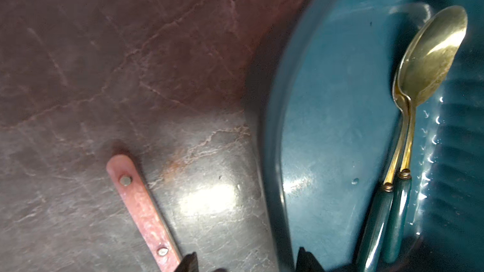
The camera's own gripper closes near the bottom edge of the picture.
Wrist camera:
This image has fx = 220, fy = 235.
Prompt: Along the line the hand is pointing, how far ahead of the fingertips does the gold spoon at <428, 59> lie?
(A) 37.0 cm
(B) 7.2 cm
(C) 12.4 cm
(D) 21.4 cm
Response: (B) 7.2 cm

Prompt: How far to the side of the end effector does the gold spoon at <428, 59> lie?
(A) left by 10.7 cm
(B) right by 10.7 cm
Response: (B) right by 10.7 cm

